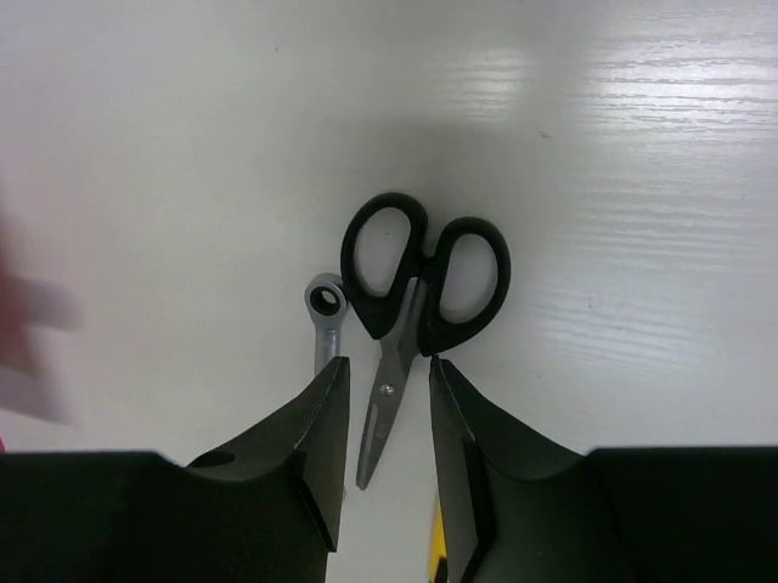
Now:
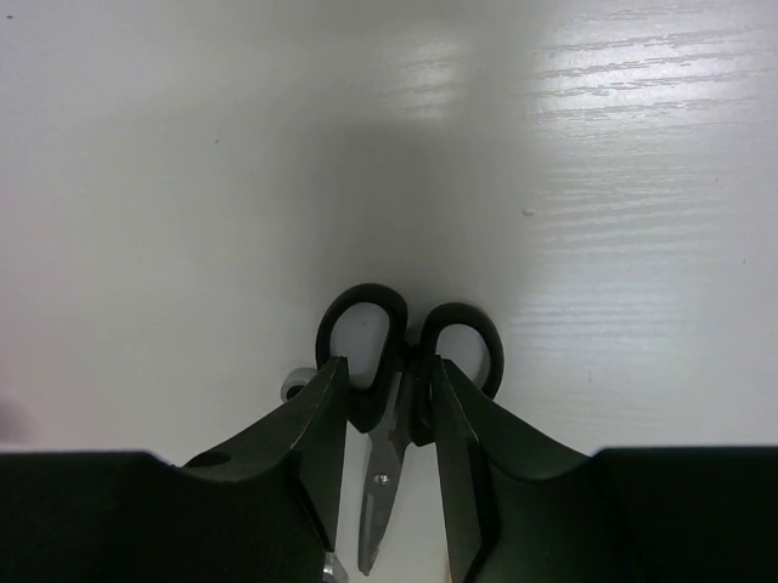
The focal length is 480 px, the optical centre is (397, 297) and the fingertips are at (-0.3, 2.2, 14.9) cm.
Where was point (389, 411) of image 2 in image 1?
[401, 318]
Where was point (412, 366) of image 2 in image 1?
[426, 272]
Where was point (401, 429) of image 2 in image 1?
[410, 339]
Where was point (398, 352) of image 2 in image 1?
[415, 256]
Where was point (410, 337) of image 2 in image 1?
[427, 249]
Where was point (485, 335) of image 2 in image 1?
[496, 249]
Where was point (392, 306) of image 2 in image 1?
[414, 214]
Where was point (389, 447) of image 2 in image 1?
[397, 359]
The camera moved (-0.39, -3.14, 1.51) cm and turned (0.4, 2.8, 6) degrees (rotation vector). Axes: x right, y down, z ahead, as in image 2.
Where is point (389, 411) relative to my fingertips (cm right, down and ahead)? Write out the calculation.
In image 1: (401, 318)
Lens distortion: small
Corrected for the turn = (401, 318) rotated by (-0.4, -2.8, -6) degrees = (380, 322)
Parallax in y = 322 − 411 = -89 px
Pixels from centre = 322 − 297 = 25 px
Depth = (focal length × move down − pixels from centre × move ahead) / parallax = (480 × (-3.14) − 25 × 1.51) / (-89) = (-1507.2 − 37.75) / (-89) = -1544.95 / (-89) = 17.4 cm
Right of the camera = (x − centre x) × depth / focal length = (389 − 397) × 17.4 / 480 = -0.3 cm
Down from the camera = (y − centre y) × depth / focal length = (411 − 297) × 17.4 / 480 = 4.1 cm
From the fingertips = (right, down, depth) − fingertips = (-0.3, 4.1, 17.4) − (-0.3, 2.2, 14.9) = (0.0, 1.9, 2.5) cm
Between the fingers? no
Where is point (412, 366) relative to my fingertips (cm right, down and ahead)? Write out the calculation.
In image 1: (426, 272)
Lens distortion: small
Corrected for the turn = (426, 272) rotated by (-0.4, -2.8, -6) degrees = (400, 274)
Parallax in y = 274 − 366 = -92 px
Pixels from centre = 274 − 297 = -23 px
Depth = (focal length × move down − pixels from centre × move ahead) / parallax = (480 × (-3.14) − (-23) × 1.51) / (-92) = (-1507.2 − (-34.73)) / (-92) = -1472.47 / (-92) = 16.0 cm
Right of the camera = (x − centre x) × depth / focal length = (412 − 397) × 16.0 / 480 = 0.5 cm
Down from the camera = (y − centre y) × depth / focal length = (366 − 297) × 16.0 / 480 = 2.3 cm
From the fingertips = (right, down, depth) − fingertips = (0.5, 2.3, 16.0) − (-0.3, 2.2, 14.9) = (0.8, 0.1, 1.1) cm
Between the fingers? maybe
